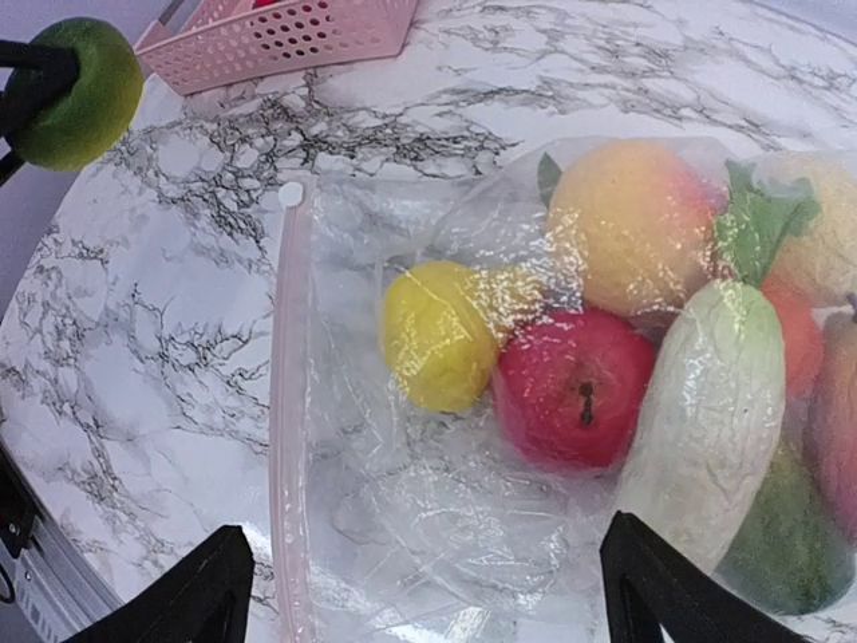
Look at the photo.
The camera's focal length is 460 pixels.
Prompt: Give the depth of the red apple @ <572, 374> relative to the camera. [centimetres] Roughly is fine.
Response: 18

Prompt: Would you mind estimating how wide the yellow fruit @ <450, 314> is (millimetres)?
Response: 56

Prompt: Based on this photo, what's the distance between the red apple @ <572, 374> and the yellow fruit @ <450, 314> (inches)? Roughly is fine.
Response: 2

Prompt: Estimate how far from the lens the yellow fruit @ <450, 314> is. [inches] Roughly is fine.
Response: 7

